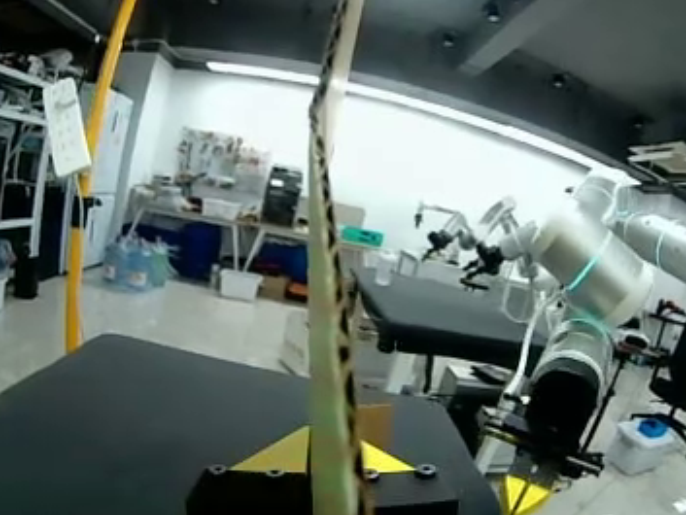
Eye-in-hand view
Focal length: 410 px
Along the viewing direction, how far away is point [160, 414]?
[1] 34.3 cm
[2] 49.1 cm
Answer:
2
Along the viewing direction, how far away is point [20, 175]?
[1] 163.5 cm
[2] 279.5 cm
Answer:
2
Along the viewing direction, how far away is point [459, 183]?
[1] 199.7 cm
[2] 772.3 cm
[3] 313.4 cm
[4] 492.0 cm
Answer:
4
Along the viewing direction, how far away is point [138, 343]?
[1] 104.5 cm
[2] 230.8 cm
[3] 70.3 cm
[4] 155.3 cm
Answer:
3
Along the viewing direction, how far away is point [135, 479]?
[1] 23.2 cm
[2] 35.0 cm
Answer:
2
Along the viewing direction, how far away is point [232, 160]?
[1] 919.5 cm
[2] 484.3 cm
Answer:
2
